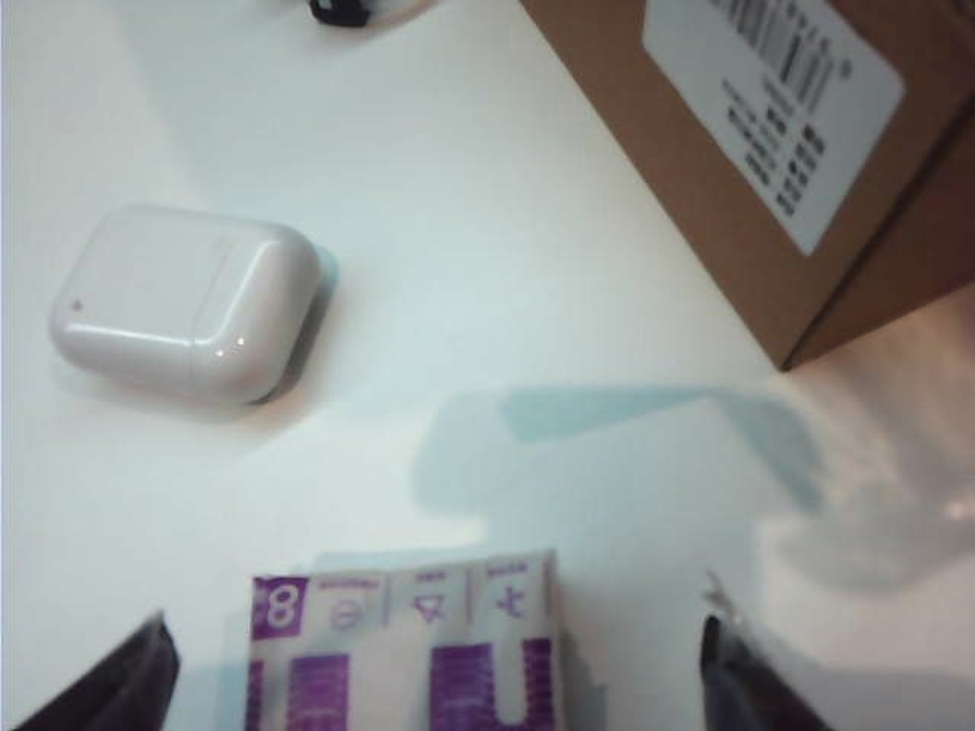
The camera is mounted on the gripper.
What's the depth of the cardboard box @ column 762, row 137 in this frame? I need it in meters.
About 0.117 meters.
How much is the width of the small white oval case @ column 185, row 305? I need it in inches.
About 2.0 inches.
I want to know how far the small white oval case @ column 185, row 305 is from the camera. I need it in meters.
About 0.146 meters.
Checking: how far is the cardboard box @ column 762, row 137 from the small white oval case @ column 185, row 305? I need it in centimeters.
About 11.7 centimeters.
